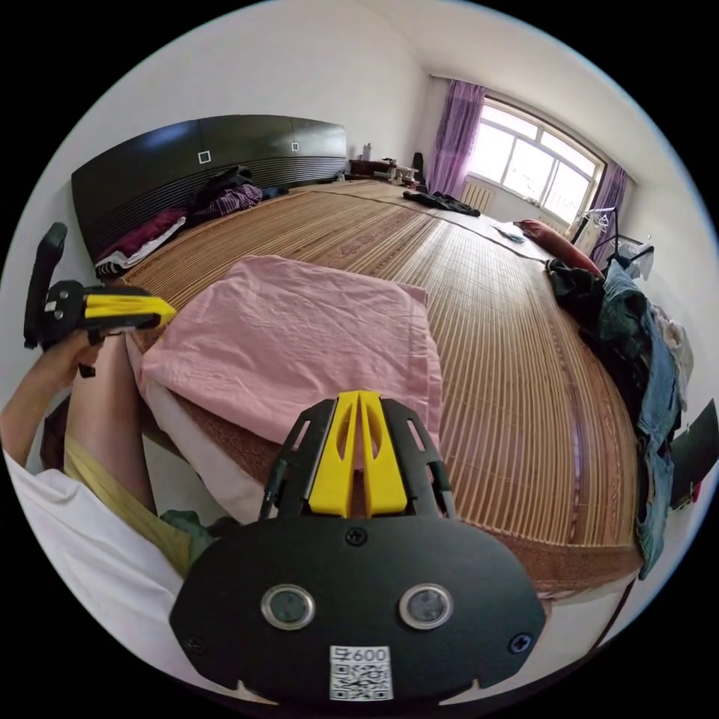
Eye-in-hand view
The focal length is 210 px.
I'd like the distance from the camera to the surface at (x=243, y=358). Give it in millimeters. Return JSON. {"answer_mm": 304}
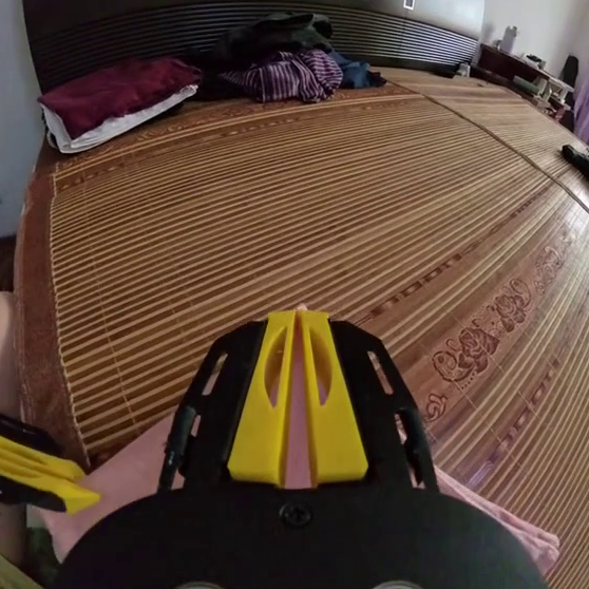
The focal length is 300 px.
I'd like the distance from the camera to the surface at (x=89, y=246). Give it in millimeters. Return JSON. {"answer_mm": 412}
